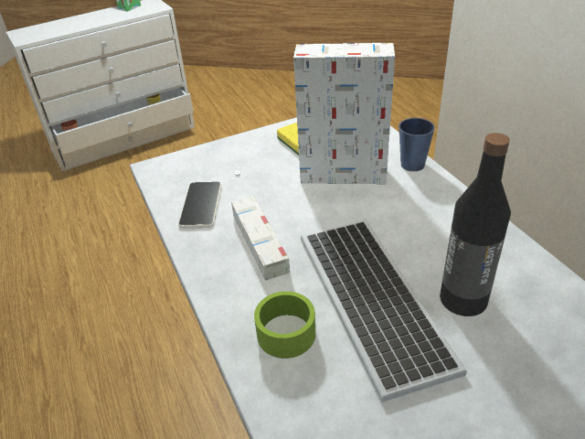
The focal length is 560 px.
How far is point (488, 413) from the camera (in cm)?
74.9
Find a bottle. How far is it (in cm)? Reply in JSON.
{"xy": [477, 234], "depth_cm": 77.2}
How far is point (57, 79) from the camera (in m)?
2.691
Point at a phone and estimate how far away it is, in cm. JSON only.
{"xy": [200, 205], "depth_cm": 112.0}
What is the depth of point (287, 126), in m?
1.309
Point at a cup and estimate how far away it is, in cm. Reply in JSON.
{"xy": [413, 144], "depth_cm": 113.4}
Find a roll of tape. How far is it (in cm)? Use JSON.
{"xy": [281, 308], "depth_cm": 88.8}
